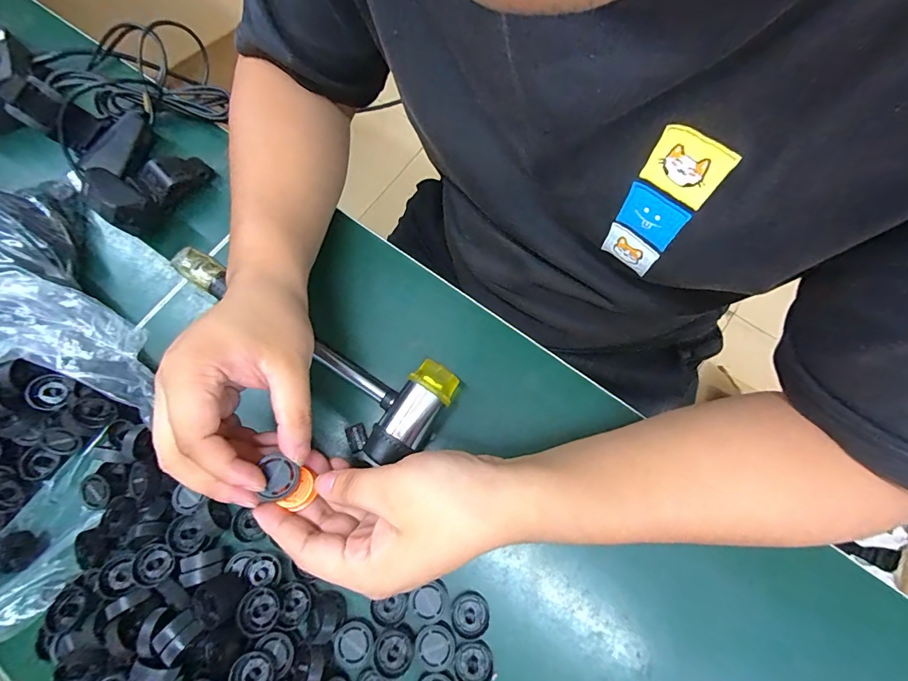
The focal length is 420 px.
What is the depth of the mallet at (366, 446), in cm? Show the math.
Opposite edges: (171, 262), (458, 396)
Actual size ≈ 24.5 cm
Size in the image = sqrt((458 - 171)^2 + (396 - 262)^2) = 317 px
Depth = focal length * actual size / size in the image = 420 * 24.5 / 317 = 32.5 cm
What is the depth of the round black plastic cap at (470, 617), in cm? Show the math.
Opposite edges: (470, 590), (470, 639)
Actual size ≈ 3.2 cm
Size in the image = 639 - 590 = 49 px
Depth = focal length * actual size / size in the image = 420 * 3.2 / 49 = 27.4 cm
